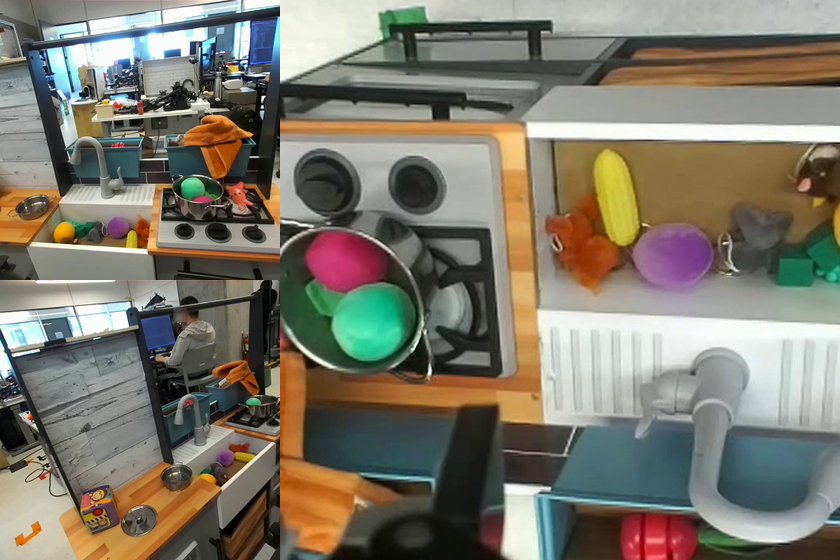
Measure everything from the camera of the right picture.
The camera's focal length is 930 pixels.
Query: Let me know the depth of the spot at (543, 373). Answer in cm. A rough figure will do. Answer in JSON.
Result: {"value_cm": 85}
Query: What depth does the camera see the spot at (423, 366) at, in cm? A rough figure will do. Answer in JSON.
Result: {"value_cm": 84}
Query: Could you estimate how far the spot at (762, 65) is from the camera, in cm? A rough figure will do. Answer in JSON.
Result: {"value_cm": 106}
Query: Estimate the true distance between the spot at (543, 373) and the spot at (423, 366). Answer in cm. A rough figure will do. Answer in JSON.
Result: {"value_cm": 11}
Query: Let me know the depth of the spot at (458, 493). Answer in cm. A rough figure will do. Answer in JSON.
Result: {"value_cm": 13}
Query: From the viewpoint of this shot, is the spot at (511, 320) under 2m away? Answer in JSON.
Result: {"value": true}
